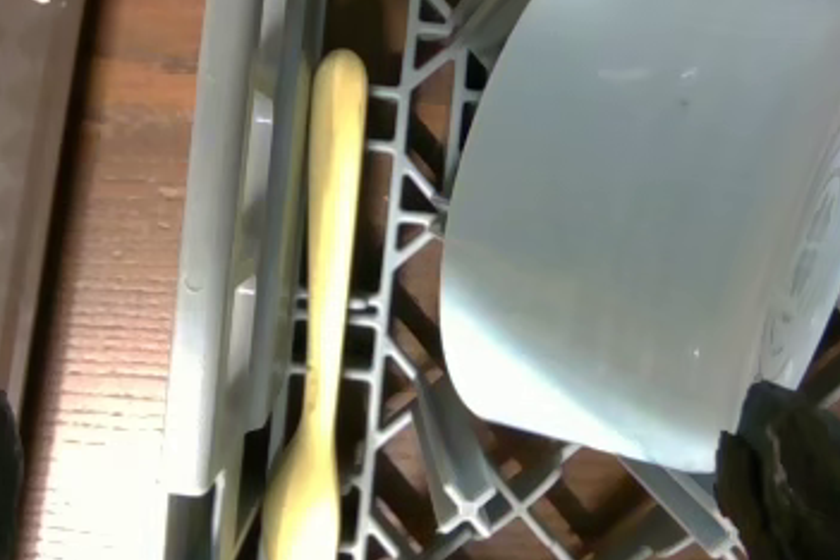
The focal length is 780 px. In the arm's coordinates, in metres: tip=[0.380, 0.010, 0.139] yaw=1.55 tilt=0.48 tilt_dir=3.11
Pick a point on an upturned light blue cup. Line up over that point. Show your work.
Upturned light blue cup: at (683, 221)
Spot straight below the gripper: (361, 312)
Error right in the picture ≈ 0.049 m
Error up in the picture ≈ 0.028 m
Picture right, in the arm's axes = (cos(yaw), sin(yaw)) = (cos(1.55), sin(1.55)) = (0.021, 1.000)
Picture up, in the arm's axes = (-sin(yaw), cos(yaw)) = (-1.000, 0.021)
Move = error right × picture right + error up × picture up = 0.049 × (0.021, 1.000) + 0.028 × (-1.000, 0.021) = (-0.027, 0.050) m
Goal = tip + move = (0.380, 0.010) + (-0.027, 0.050) = (0.353, 0.060) m
Length of the move = √((-0.027)² + 0.050²) = 0.057 m
Lined up to begin with (within 0.02 m)? 0.057 ≥ 0.02, so no
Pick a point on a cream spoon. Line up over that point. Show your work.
Cream spoon: at (319, 293)
Spot straight below the gripper: (361, 312)
Error right in the picture ≈ -0.011 m
Error up in the picture ≈ 0.007 m
Picture right, in the arm's axes = (cos(yaw), sin(yaw)) = (cos(1.55), sin(1.55)) = (0.021, 1.000)
Picture up, in the arm's axes = (-sin(yaw), cos(yaw)) = (-1.000, 0.021)
Move = error right × picture right + error up × picture up = -0.011 × (0.021, 1.000) + 0.007 × (-1.000, 0.021) = (-0.007, -0.011) m
Goal = tip + move = (0.380, 0.010) + (-0.007, -0.011) = (0.373, -0.001) m
Length of the move = √((-0.007)² + (-0.011)²) = 0.013 m
Lined up to begin with (within 0.02 m)? 0.013 < 0.02, so yes
